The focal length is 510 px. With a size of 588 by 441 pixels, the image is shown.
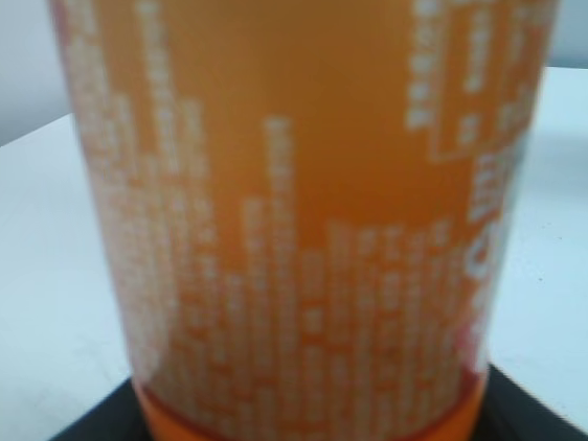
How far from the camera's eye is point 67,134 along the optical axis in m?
0.450

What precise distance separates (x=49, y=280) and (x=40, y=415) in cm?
9.1

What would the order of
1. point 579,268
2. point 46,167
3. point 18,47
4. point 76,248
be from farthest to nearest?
point 18,47, point 46,167, point 76,248, point 579,268

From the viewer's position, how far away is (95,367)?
0.217m

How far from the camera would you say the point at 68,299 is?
257 mm

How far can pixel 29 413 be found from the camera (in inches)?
7.85

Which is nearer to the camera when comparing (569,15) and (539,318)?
(539,318)

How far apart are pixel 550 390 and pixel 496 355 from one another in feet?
0.072

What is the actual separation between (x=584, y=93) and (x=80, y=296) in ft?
1.360

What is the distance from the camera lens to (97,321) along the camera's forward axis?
9.47 inches

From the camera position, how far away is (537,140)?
0.361 meters

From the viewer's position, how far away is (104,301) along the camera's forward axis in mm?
253

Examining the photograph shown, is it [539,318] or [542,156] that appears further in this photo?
[542,156]

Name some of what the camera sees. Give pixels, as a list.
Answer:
- bottle [302,208]

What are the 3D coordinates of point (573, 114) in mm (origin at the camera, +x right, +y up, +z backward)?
(215, 82, -394)

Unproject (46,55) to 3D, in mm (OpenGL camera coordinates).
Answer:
(-240, 160, -506)

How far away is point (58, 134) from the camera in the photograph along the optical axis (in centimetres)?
45.2

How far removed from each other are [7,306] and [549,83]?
44.9 cm
